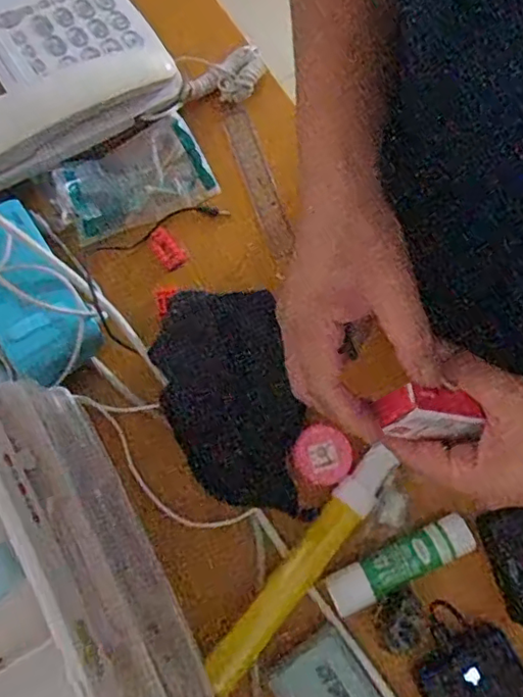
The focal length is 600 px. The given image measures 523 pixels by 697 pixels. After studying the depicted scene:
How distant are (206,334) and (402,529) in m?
0.211

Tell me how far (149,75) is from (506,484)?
17.87 inches

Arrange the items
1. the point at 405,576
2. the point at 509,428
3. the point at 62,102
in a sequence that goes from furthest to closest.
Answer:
1. the point at 62,102
2. the point at 405,576
3. the point at 509,428

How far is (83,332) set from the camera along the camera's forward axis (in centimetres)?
45.0

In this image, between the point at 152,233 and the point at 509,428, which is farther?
the point at 152,233

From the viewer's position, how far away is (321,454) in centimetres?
47.2

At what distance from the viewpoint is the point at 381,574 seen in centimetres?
46.6

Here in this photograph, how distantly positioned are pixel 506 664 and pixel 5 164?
547 millimetres

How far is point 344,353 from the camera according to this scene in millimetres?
311

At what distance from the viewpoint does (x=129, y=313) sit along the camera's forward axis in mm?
528

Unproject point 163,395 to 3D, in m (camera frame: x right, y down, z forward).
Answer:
(-0.077, 0.035, 0.476)

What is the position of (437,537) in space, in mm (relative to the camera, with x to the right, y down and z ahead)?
(132, 139, 472)

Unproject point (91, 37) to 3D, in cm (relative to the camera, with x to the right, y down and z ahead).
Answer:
(-15.8, -28.9, 52.5)

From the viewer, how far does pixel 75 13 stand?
1.718ft

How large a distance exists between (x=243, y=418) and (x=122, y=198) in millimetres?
216

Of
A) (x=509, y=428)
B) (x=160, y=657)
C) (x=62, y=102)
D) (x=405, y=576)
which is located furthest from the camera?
(x=62, y=102)

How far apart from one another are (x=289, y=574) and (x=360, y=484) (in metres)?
0.083

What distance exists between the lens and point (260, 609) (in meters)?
0.458

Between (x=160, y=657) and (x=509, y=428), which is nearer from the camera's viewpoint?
(x=509, y=428)

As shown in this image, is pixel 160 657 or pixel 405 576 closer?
pixel 160 657

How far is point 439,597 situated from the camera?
477 mm

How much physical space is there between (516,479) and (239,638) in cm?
24.3

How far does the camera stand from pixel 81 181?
0.505 m
